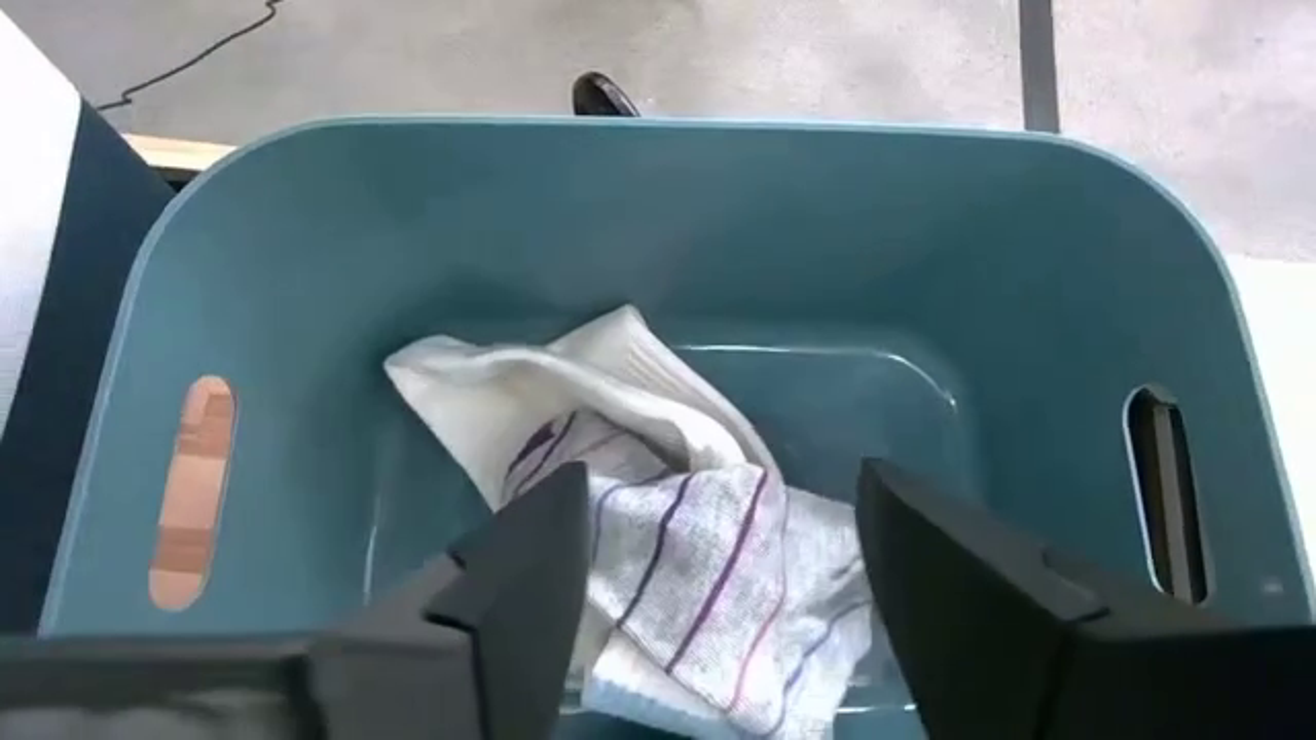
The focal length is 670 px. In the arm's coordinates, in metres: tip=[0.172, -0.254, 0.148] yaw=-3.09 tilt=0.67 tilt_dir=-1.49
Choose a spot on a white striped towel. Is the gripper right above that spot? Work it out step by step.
White striped towel: at (659, 537)
Spot straight below the gripper: (712, 532)
Offset right in the image ≈ -0.017 m
Offset up in the image ≈ -0.001 m
Image right, in the arm's axes = (cos(yaw), sin(yaw)) = (cos(-3.09), sin(-3.09)) = (-0.999, -0.052)
Image up, in the arm's axes = (-sin(yaw), cos(yaw)) = (0.052, -0.999)
Move = offset right × image right + offset up × image up = -0.017 × (-0.999, -0.052) + (-0.001) × (0.052, -0.999) = (0.017, 0.002) m
New position = tip + move = (0.172, -0.254) + (0.017, 0.002) = (0.189, -0.252) m
Distance to move = √(0.017² + 0.002²) = 0.017 m
Lined up (within 0.02 m)? 0.017 < 0.02, so yes
